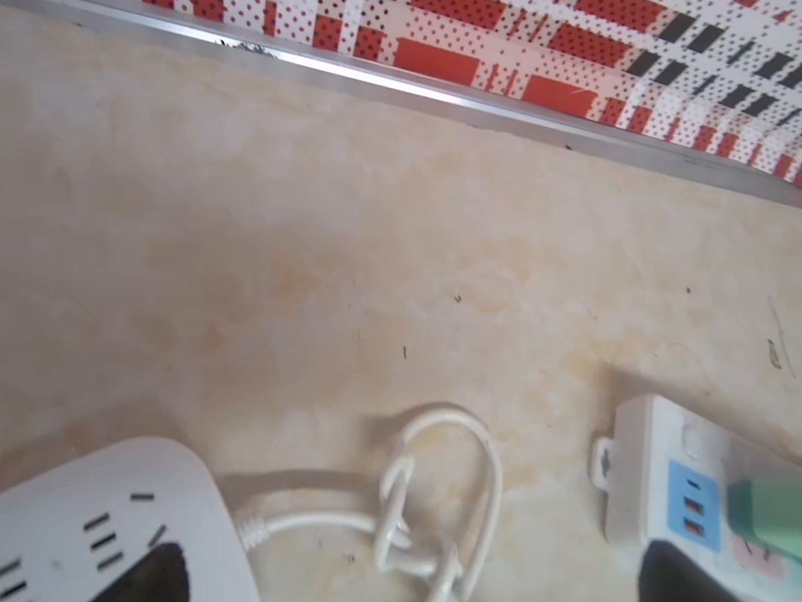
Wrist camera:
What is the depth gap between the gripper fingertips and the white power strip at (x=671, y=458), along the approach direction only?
Looks like 12.2 cm.
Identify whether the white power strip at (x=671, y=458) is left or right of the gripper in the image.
It's right for the white power strip at (x=671, y=458).
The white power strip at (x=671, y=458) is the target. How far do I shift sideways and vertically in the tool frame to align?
Move the gripper 13.7 cm right and 8.9 cm down.
